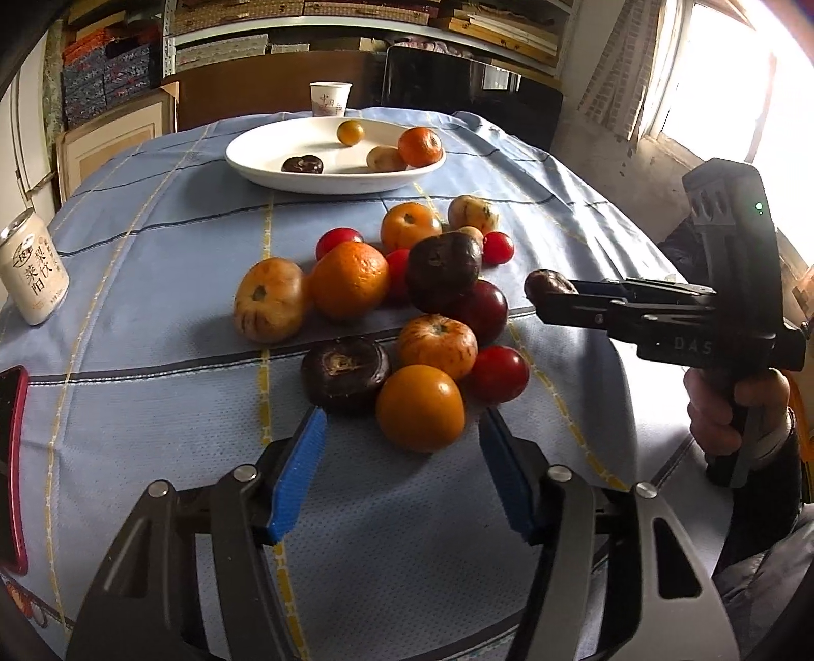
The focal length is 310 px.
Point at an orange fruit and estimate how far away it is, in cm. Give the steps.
Position in the image: (349, 283)
Edges: (317, 308), (382, 254)
Size in the image = sqrt((382 - 317)^2 + (308 - 254)^2) = 85 px
Physical size: about 4.6 cm
Depth = focal length * physical size / size in the image = 310 * 4.6 / 85 = 16.8 cm
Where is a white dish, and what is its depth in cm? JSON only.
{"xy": [258, 152], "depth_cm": 31.1}
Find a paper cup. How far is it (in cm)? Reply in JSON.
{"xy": [329, 97], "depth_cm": 40.0}
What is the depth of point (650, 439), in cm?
15.0
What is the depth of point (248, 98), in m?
0.873
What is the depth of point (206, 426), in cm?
12.9
